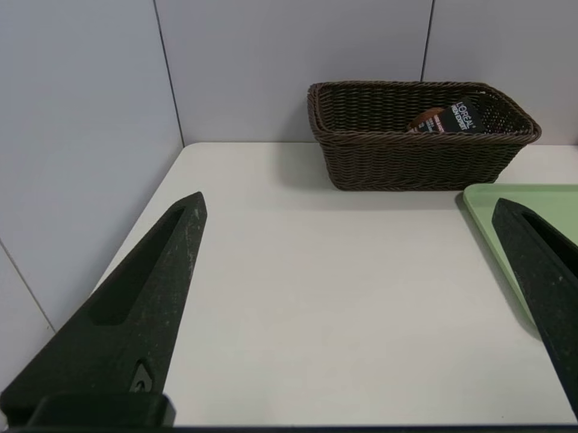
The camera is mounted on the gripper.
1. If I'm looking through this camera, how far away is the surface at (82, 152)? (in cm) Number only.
41.5
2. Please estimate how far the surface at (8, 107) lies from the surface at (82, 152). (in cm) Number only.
9.8
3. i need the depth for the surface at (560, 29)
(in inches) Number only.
21.5
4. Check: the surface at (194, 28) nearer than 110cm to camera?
yes
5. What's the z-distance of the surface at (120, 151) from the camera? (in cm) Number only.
49.1
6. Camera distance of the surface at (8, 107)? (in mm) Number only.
320
